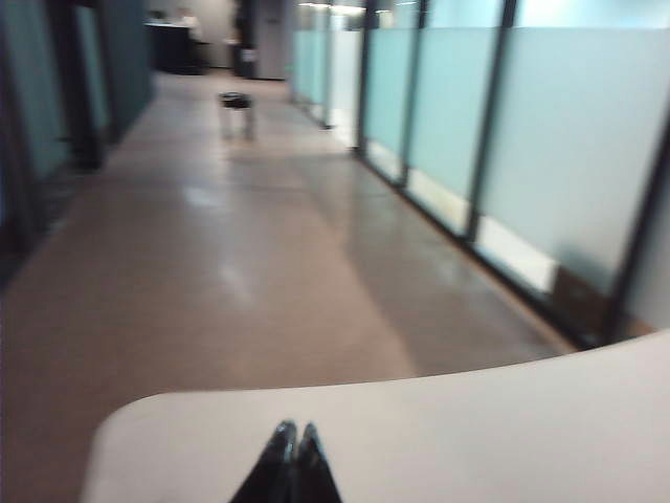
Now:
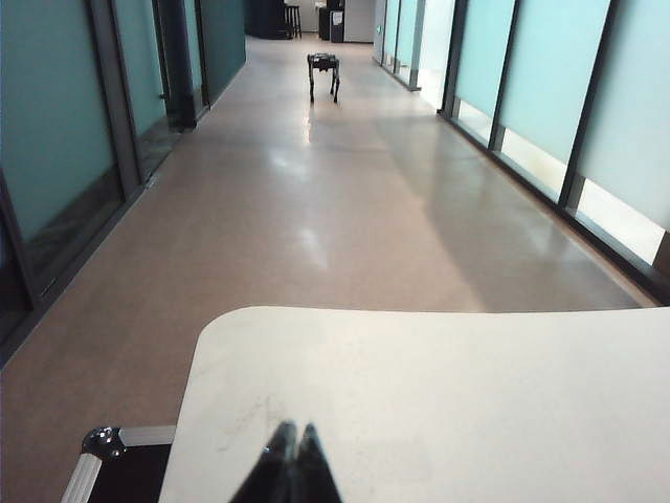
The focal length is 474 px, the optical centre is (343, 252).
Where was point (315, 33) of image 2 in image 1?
[227, 68]
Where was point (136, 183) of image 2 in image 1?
[34, 232]
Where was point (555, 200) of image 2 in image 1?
[459, 234]
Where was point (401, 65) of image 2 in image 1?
[314, 104]
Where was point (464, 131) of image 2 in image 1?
[375, 170]
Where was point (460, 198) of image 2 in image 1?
[374, 234]
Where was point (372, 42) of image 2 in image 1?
[285, 80]
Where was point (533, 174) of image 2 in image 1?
[439, 209]
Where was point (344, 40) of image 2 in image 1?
[257, 77]
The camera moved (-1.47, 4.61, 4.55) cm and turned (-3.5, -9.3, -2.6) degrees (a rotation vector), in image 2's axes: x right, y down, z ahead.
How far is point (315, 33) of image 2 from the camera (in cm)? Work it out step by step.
Same point in image 1: (227, 68)
Lens distortion: small
Corrected for the turn = (227, 68) rotated by (3.5, 9.3, 2.6) degrees = (313, 35)
Shift in x = 313 - 315 = -2 px, too small to triangulate
Depth by eye ≈ 712.2 cm
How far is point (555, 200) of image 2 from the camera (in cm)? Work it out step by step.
Same point in image 1: (459, 234)
Lens distortion: small
Corrected for the turn = (459, 234) rotated by (3.5, 9.3, 2.6) degrees = (547, 210)
Shift in y = 210 - 200 = 10 px
Pixels from centre = 210 - 252 = -42 px
Depth = (focal length × move down - pixels from centre × move ahead) / shift = (474 × 4.61 - (-42) × 4.55) / 10 = (2185.14 - (-191.1)) / 10 = 2376.24 / 10 = 237.6 cm
